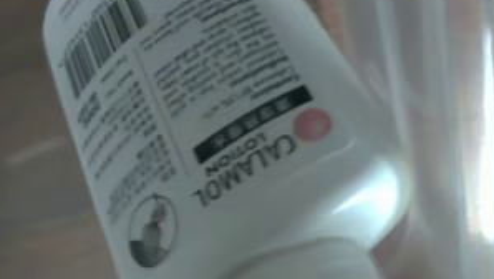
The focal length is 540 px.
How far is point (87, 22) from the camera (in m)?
0.119
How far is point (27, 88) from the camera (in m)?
0.166
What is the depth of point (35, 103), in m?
0.168
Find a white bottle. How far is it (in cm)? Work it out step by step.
Position in the image: (234, 137)
Endpoints: (112, 251), (397, 156)
Span in the image = √((397 − 112)² + (251 − 156)²) = 300 px
Physical span ≈ 5.6 cm
Distance = focal length × physical span ÷ span in the image = 540 × 5.6 ÷ 300 = 10.1 cm
